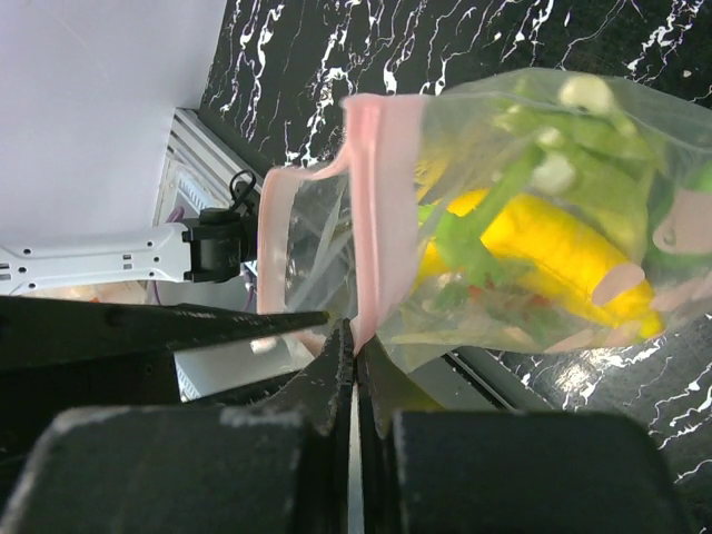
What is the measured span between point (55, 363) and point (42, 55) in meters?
0.63

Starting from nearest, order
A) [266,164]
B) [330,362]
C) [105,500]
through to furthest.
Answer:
1. [105,500]
2. [330,362]
3. [266,164]

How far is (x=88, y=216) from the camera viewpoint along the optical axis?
760 millimetres

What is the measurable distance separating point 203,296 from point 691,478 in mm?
718

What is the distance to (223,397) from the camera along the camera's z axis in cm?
16.5

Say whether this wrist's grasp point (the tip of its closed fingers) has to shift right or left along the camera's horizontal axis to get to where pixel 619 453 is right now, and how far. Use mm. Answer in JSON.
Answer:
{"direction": "right", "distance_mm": 21}

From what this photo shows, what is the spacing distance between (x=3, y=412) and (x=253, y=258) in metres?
0.46

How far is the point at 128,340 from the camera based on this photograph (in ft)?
0.48

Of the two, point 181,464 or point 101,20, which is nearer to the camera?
point 181,464

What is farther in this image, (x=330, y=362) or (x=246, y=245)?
(x=246, y=245)

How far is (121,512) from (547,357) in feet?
1.44

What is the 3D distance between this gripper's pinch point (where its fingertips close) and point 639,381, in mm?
338

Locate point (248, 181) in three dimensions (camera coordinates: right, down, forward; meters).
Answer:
(-0.166, -0.134, 0.647)

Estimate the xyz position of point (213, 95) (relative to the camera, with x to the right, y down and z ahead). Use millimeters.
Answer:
(-230, -275, 674)

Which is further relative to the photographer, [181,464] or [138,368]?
[138,368]

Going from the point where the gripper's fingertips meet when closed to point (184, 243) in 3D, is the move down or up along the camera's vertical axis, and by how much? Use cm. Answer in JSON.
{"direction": "up", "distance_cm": 5.2}

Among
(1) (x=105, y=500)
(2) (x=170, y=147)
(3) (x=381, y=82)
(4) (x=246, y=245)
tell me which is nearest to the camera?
(1) (x=105, y=500)

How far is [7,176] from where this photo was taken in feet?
2.06

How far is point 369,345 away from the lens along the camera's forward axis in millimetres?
118

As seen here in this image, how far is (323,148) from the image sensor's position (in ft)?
1.81

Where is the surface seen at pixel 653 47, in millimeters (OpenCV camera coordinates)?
(223, -171, 327)

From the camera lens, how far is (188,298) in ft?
2.70

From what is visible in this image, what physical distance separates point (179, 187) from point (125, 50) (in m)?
0.23

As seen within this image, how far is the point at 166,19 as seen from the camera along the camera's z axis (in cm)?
63.8

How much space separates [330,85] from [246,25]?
0.18m

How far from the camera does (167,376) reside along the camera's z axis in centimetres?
19.6

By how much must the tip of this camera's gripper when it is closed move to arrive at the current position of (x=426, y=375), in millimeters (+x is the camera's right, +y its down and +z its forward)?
(79, 101, 359)
